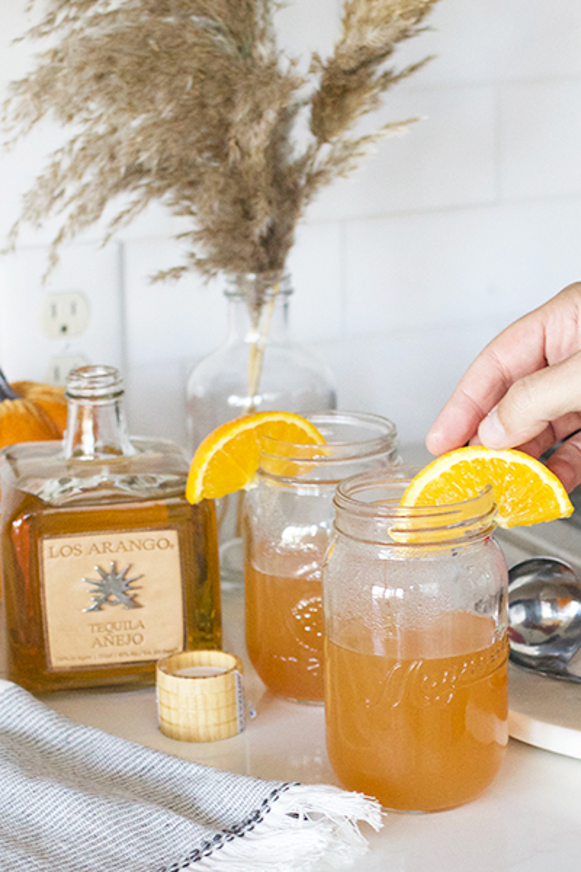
point x=340, y=422 or the mason jar located at x=414, y=646 in front: the mason jar located at x=414, y=646
how much farther point x=154, y=314 is than point x=148, y=583: 26.1 cm
the wooden cork stopper range from camera: 66.9 cm
point-to-point distance the wooden cork stopper located at x=201, y=695–point x=154, y=314: 36.1 cm
point x=176, y=35 z distance from camera: 77.5 cm
est. distance point x=176, y=35 to the mason jar located at x=414, y=646: 34.3 cm
Euclidean point x=148, y=583–point x=340, y=422: 12.4 cm
